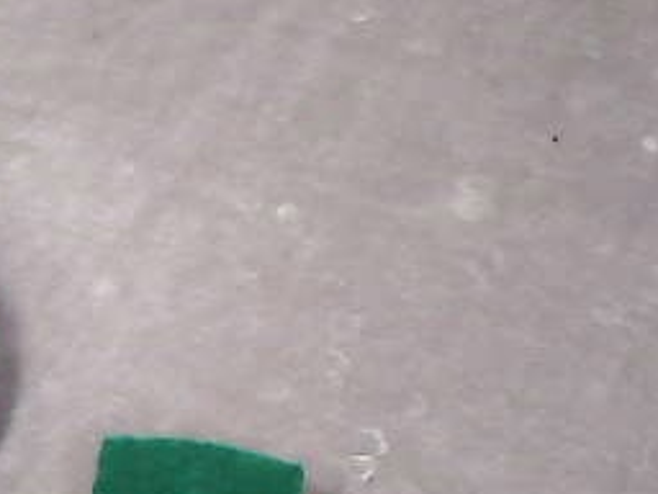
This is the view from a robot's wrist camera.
range offset the spot at pixel (379,19) behind the spot at pixel (597,415): 16.4 centimetres
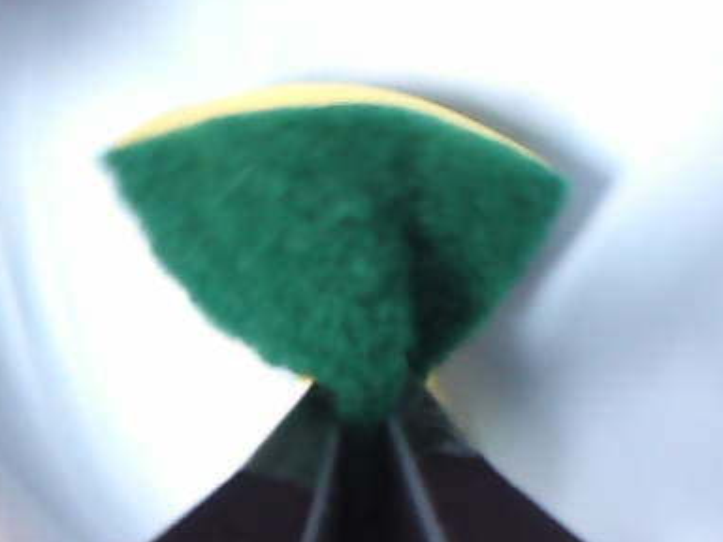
range offset the spot at pixel (658,539) behind the spot at pixel (285,194): 5.9 centimetres
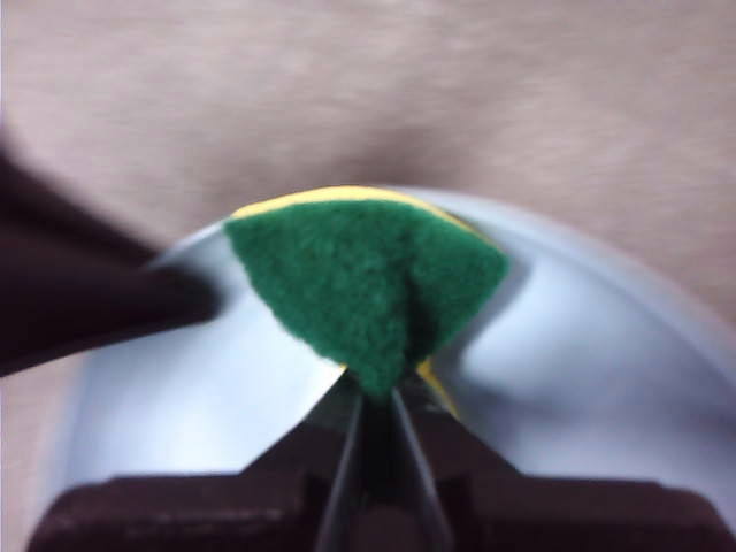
range offset the spot at pixel (174,214) behind the spot at pixel (247,215): 19.0 centimetres
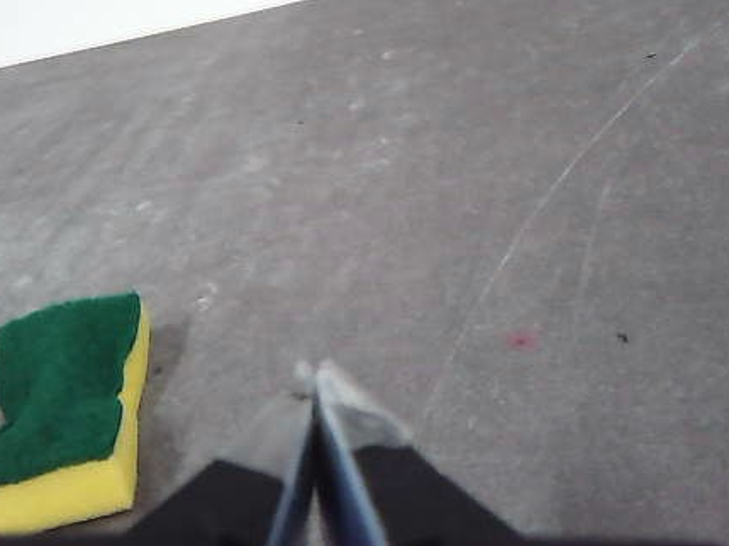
range offset the spot at pixel (260,146) behind the spot at pixel (172,512): 42.3 centimetres
